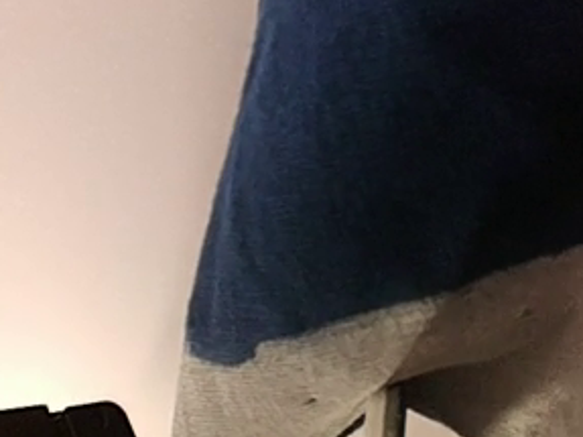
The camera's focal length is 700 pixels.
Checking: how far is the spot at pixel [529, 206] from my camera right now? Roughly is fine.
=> 8 cm
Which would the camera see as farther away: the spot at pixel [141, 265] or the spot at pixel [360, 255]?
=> the spot at pixel [141, 265]
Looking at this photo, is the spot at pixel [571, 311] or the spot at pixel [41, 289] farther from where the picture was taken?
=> the spot at pixel [41, 289]
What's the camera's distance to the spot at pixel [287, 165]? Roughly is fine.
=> 9 cm
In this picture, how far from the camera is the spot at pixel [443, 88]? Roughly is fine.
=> 8 cm
